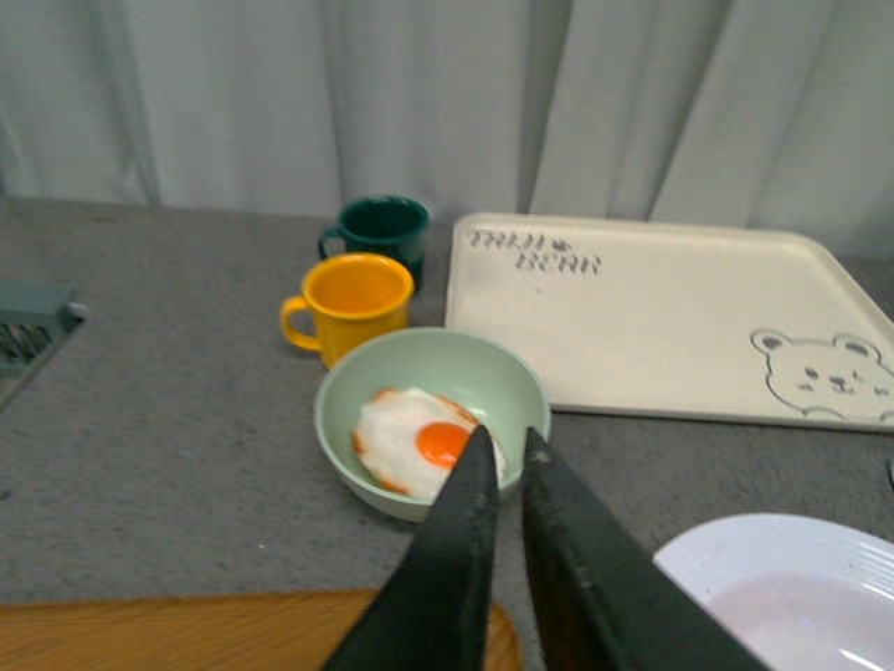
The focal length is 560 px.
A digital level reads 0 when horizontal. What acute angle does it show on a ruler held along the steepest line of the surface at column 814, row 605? 43°
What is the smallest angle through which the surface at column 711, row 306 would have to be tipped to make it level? 2°
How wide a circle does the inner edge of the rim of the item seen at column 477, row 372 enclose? 13 centimetres
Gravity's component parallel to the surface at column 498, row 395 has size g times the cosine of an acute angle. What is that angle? 32°
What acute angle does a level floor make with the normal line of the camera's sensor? 38°
